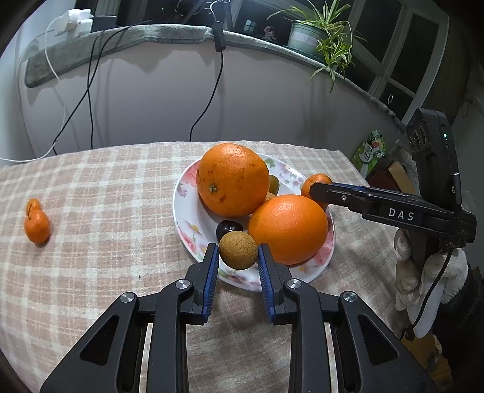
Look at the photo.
the small brown round fruit at (x=238, y=249) span across (mm) ... 24
lens-to-small brown round fruit at (x=238, y=249) distance (mm) ... 112
the floral plate at (x=181, y=193) depth (mm) ... 172
depth reading for the table at (x=106, y=187) (mm) ... 186
